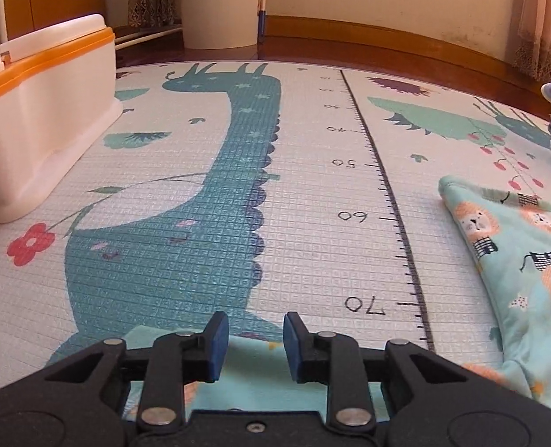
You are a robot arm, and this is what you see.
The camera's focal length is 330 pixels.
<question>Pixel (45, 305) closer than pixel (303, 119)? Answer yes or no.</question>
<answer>yes</answer>
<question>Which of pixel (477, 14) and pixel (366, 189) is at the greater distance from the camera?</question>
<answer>pixel (477, 14)</answer>
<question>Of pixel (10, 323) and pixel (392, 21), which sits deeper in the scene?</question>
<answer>pixel (392, 21)</answer>
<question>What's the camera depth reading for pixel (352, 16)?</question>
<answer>121.3 cm</answer>
